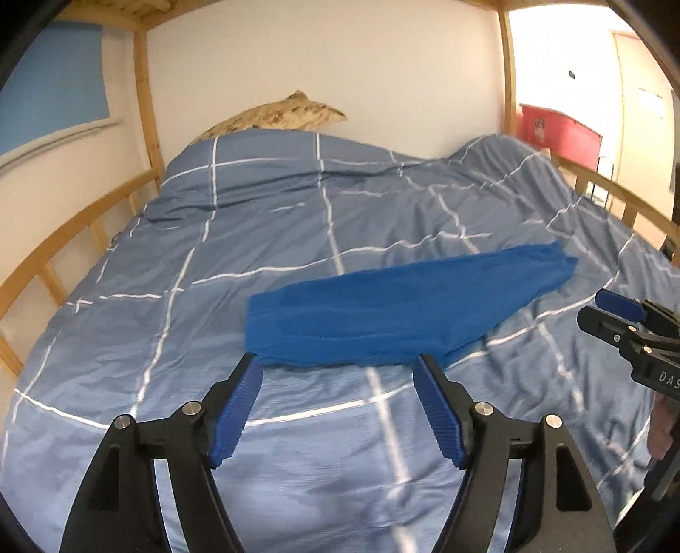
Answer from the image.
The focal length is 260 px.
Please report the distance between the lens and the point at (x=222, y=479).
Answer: 188 mm
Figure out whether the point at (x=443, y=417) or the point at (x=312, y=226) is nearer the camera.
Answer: the point at (x=443, y=417)
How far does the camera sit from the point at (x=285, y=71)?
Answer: 836 mm
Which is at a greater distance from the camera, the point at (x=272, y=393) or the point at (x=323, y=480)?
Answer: the point at (x=272, y=393)
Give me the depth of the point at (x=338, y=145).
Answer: 807 mm
